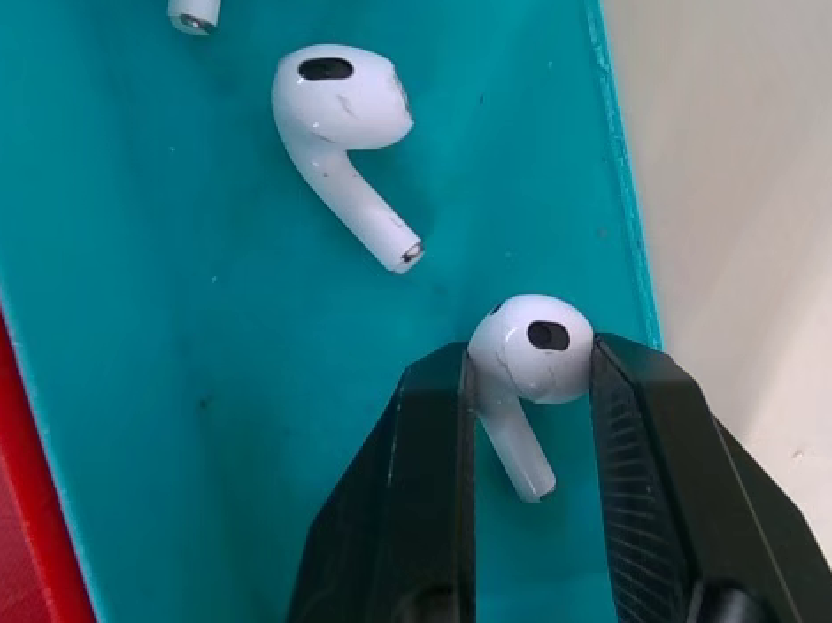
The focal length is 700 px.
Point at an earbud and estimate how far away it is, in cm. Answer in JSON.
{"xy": [530, 349], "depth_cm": 9.5}
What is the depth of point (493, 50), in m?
0.106
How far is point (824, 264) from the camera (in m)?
0.122
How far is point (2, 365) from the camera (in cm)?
7.4
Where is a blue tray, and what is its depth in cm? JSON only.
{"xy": [215, 344], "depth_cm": 10.7}
